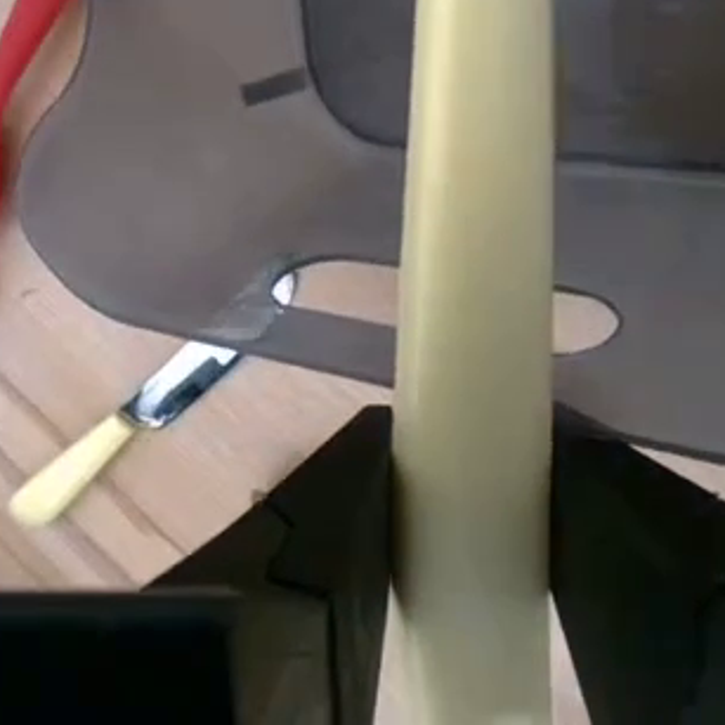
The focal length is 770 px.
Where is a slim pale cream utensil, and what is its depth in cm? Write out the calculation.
Pixel: (478, 227)
Edges: (400, 299), (552, 300)
Size in pixels = √((552 - 400)² + (300 - 299)²) = 152 px
True size ≈ 1.7 cm
Depth = focal length · true size / size in pixels = 770 · 1.7 / 152 = 8.6 cm
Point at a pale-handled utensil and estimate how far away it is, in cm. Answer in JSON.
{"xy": [199, 367], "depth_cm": 25.2}
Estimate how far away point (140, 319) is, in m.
0.26
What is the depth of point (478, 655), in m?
0.09
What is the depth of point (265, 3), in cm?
18.5
